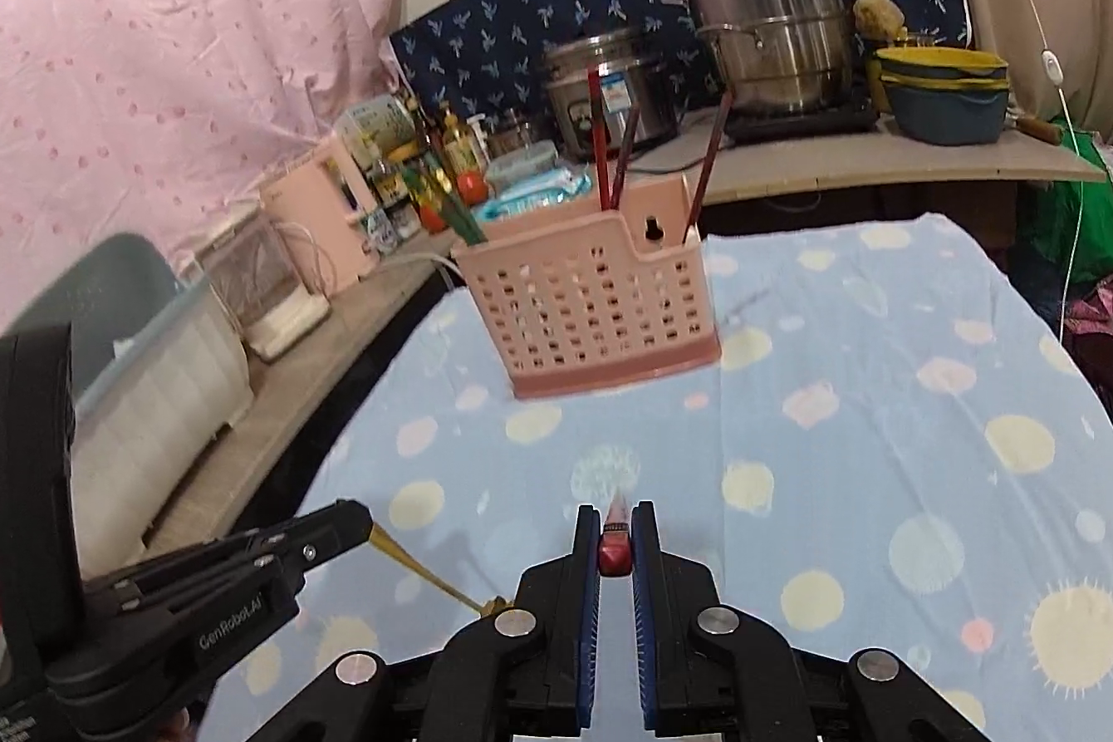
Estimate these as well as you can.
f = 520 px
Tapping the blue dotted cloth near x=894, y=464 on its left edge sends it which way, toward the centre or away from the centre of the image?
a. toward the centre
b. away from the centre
b
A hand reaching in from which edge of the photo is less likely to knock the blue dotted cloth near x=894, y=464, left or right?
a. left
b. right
a
